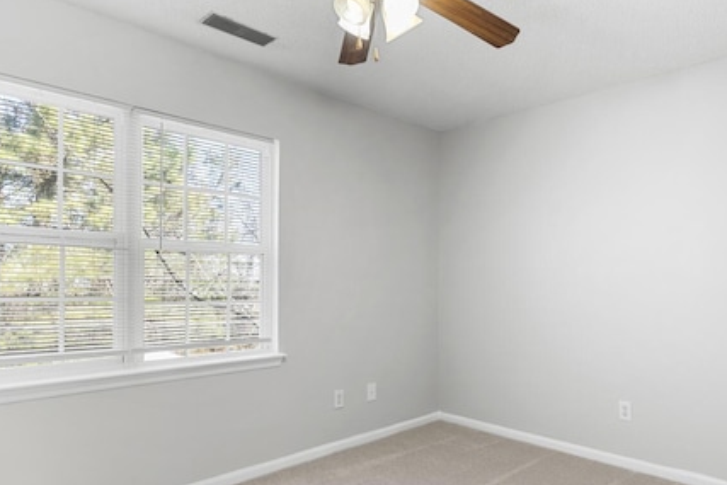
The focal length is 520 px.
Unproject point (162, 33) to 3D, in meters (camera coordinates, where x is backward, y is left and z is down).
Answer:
(-2.91, 1.03, -1.08)

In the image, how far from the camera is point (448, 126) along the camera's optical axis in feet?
14.0

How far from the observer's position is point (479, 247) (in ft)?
13.3

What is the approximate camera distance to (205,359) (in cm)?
302

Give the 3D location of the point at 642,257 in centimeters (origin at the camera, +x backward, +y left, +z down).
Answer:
(-307, -174, 9)

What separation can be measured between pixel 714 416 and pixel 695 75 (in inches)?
77.4

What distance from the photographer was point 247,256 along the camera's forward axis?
326 cm

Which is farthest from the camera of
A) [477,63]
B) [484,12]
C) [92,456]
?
[477,63]

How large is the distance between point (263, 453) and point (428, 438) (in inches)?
48.8

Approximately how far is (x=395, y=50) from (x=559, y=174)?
4.78ft

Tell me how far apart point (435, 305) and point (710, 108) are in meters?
2.40

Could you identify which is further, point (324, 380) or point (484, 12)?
point (324, 380)

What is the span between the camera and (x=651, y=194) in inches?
120

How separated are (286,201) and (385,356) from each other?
139cm

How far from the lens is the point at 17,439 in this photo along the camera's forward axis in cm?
239

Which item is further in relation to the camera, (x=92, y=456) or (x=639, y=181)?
(x=639, y=181)

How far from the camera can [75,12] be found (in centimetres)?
268

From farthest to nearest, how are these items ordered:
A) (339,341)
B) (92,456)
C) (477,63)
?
1. (339,341)
2. (477,63)
3. (92,456)

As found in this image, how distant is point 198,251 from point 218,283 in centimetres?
23

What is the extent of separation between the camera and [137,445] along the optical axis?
106 inches

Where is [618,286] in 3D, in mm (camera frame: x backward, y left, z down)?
(-3169, -1643, 284)

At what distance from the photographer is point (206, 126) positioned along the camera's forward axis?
310 centimetres

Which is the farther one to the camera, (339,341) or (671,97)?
(339,341)
